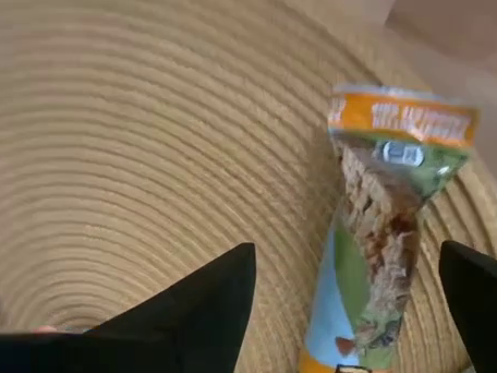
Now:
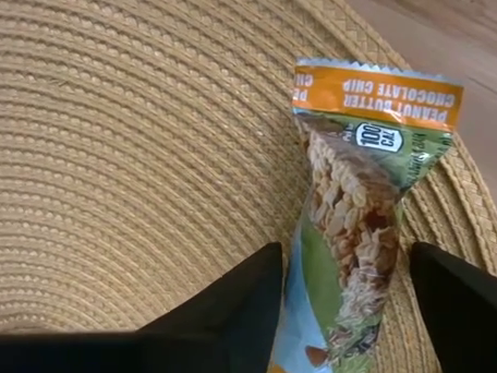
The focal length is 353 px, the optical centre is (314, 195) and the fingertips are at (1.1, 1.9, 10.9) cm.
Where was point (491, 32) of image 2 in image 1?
out of view
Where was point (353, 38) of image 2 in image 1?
[381, 67]
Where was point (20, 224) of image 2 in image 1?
[83, 225]
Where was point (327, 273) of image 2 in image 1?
[356, 271]
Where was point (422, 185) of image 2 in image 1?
[441, 196]
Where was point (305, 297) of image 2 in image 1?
[336, 292]
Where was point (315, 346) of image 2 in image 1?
[344, 337]
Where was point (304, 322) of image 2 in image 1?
[335, 315]
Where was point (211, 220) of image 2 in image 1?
[251, 224]
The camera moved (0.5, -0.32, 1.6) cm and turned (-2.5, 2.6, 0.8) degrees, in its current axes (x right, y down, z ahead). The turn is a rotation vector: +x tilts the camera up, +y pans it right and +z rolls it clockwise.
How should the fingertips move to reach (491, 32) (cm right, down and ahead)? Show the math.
Match in image 1: out of view, so can't triangulate
Estimated depth ≈ 10.4 cm
Right of the camera = (x - centre x) * depth / focal length = (491 - 314) * 10.4 / 353 = 5.2 cm
Down from the camera = (y - centre y) * depth / focal length = (32 - 195) * 10.4 / 353 = -4.8 cm
Offset = (right, down, depth) - fingertips = (5.2, -4.8, 10.4) - (1.1, 1.9, 10.9) = (4.1, -6.7, -0.5) cm
Would the fingertips close on that exact spot? no
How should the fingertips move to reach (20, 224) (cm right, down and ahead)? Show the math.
Match in image 1: (83, 225)
Lens distortion: small
With the camera's turn undone = (83, 225) rotated by (2.5, -2.6, -0.8) degrees = (61, 214)
Shift in x = 61 - 20 = 41 px
Pixels from centre = 61 - 314 = -253 px
Depth = (focal length * move right - pixels from centre * move ahead) / shift = (353 * 0.5 - (-253) * 1.6) / 41 = (176.5 - (-404.8)) / 41 = 581.3 / 41 = 14.2 cm
Right of the camera ≈ -12.0 cm
Down from the camera ≈ 1.2 cm
Offset = (right, down, depth) - fingertips = (-12.0, 1.2, 14.2) - (1.1, 1.9, 10.9) = (-13.1, -0.7, 3.3) cm
Would the fingertips close on that exact spot? no
